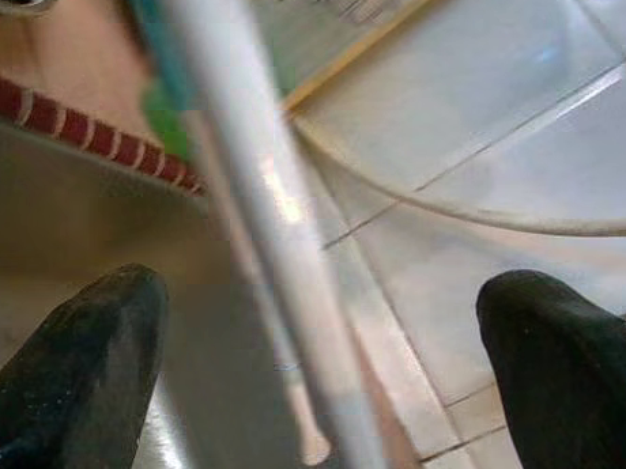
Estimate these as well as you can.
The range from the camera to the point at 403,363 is 43.7 cm.
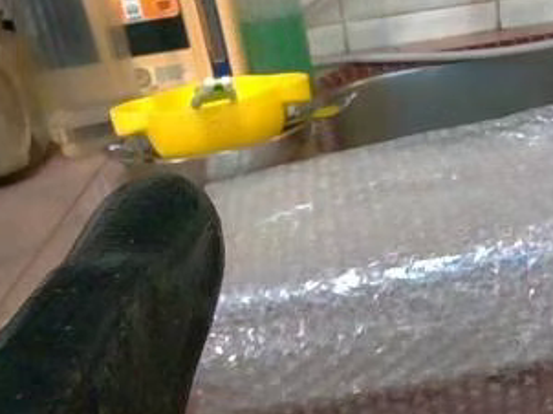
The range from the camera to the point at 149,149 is 54.9 cm.
